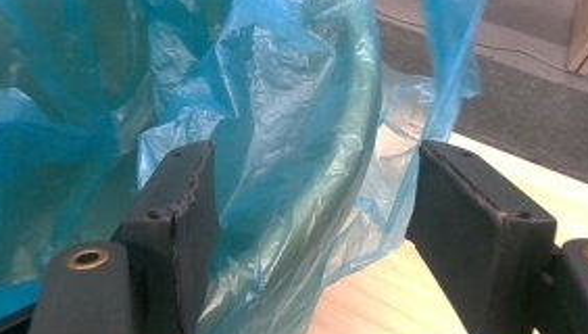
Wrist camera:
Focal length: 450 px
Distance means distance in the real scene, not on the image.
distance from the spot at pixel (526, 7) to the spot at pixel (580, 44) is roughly 31.3 centimeters
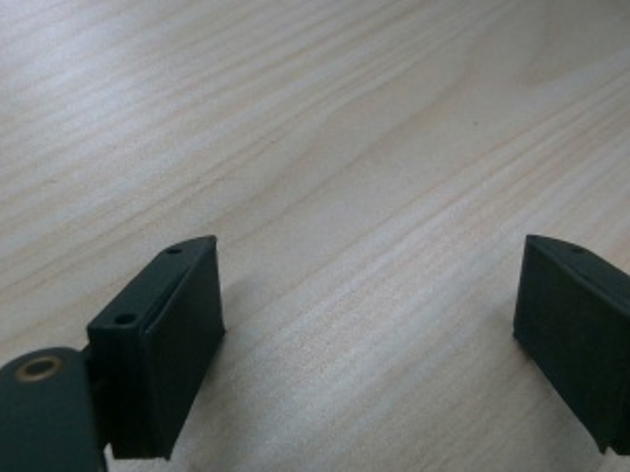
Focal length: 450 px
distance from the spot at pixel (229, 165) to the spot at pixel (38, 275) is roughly 5.6 centimeters
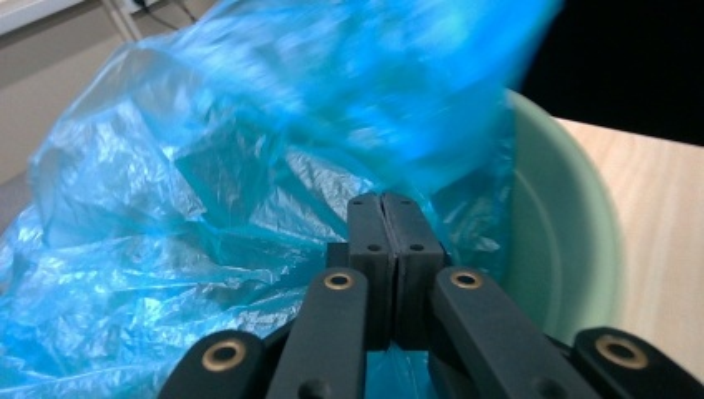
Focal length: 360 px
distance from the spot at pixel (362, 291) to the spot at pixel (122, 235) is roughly 15.7 centimeters
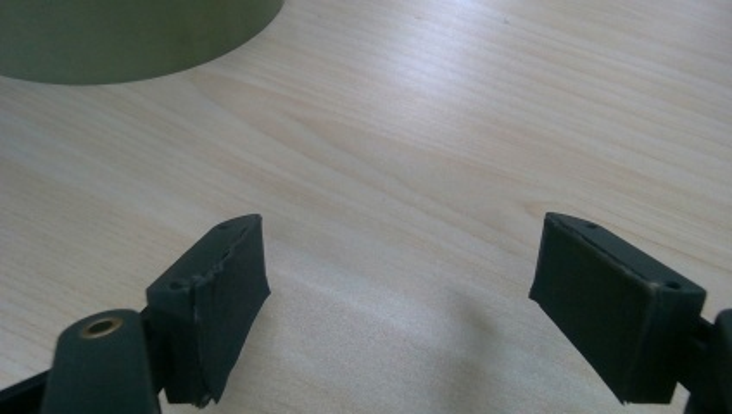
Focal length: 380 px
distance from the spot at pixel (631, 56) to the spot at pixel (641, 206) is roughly 10.4 centimeters
